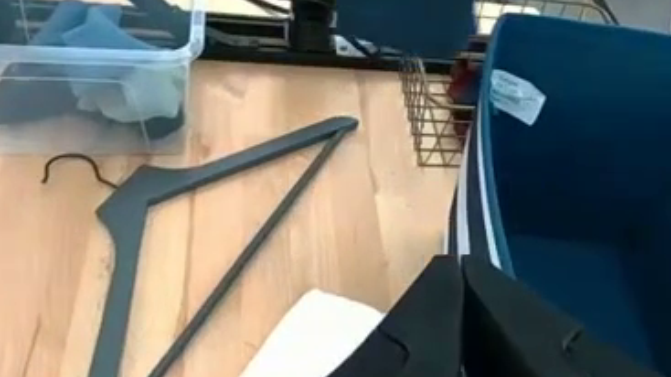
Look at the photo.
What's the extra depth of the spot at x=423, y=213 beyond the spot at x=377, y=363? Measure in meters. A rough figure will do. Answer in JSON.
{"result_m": 0.59}
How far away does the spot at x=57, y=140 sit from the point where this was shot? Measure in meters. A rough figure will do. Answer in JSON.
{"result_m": 0.63}
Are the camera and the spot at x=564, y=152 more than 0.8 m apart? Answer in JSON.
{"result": false}
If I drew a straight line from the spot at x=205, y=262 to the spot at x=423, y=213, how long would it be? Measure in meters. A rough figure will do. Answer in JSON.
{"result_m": 0.24}
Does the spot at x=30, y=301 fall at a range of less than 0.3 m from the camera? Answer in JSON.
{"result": false}
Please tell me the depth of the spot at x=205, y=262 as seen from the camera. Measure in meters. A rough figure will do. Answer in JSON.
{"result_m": 0.58}
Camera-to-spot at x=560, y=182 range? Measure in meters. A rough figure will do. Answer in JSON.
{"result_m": 0.58}
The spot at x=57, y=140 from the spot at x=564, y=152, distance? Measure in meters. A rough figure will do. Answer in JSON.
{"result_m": 0.51}
